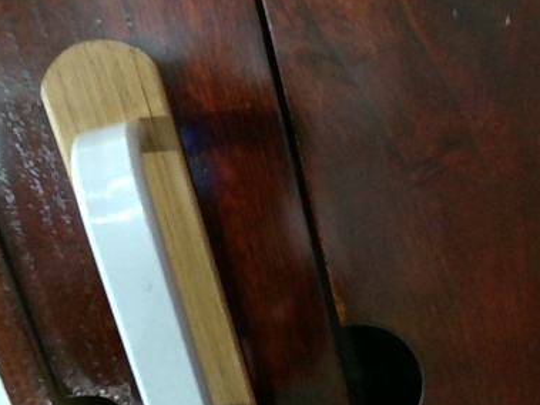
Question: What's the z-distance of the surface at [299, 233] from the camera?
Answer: 148 mm

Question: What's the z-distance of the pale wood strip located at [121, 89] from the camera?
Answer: 135 mm

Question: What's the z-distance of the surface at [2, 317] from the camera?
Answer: 146 mm

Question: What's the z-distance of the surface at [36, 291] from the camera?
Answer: 146 mm

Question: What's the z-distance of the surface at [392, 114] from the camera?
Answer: 144 mm

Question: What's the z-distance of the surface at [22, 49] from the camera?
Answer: 135 mm

